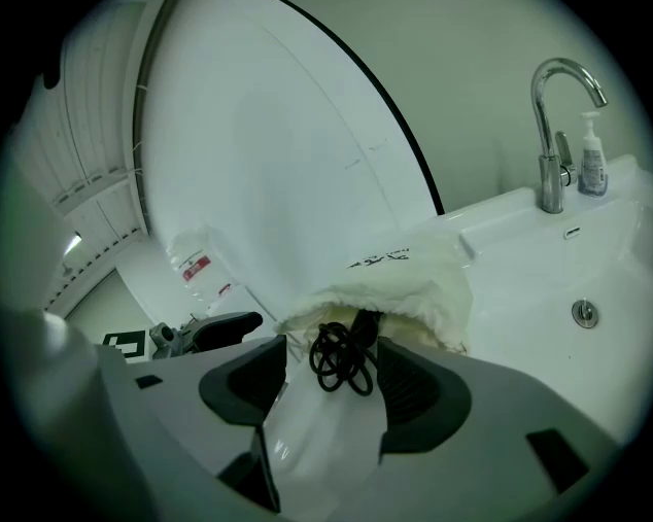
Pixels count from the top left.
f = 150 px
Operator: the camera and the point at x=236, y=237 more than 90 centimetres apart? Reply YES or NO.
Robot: NO
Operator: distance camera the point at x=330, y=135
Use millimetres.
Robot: 302 millimetres
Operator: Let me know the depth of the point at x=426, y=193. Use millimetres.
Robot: 283 millimetres
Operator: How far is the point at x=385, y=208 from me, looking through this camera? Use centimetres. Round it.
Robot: 34 centimetres
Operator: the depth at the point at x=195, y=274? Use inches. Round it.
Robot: 31 inches
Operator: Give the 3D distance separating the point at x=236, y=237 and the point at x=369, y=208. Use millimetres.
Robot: 643 millimetres
